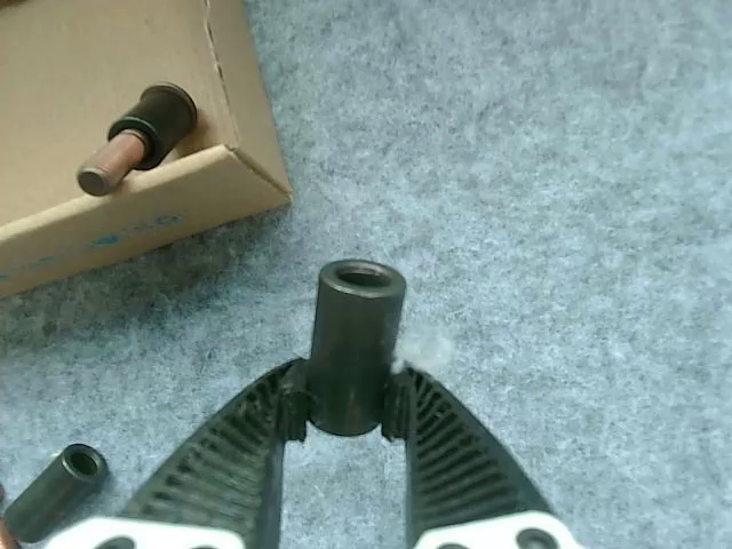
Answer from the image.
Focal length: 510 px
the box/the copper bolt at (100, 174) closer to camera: the copper bolt
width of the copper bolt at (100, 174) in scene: 1.0 cm
